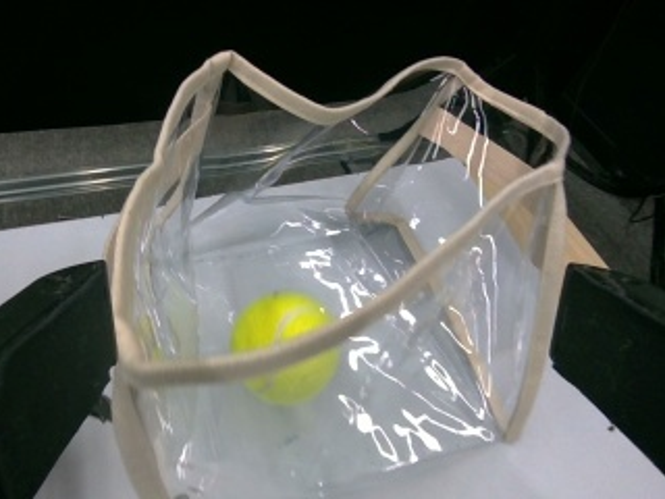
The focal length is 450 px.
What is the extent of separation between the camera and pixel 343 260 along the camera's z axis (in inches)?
16.12

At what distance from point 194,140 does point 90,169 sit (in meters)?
1.172

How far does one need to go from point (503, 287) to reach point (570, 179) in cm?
129.0

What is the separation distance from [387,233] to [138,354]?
1.103 feet

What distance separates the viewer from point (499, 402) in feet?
1.148

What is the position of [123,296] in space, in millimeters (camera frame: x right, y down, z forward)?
(-56, 13, 118)

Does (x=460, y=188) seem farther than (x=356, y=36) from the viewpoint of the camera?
No

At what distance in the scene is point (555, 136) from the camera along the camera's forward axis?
0.305 meters

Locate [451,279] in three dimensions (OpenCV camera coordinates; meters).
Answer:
(0.106, 0.027, 0.414)

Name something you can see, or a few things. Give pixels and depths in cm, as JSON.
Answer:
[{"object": "ball", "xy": [279, 317], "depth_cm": 33.6}]

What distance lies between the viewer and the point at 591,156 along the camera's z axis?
5.094 feet

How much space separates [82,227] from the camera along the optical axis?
0.379 m

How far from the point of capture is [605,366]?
0.269 feet

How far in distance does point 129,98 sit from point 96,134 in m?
0.183

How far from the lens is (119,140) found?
1.310 meters

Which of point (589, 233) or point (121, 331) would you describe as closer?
point (121, 331)

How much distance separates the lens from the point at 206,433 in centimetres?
30.7
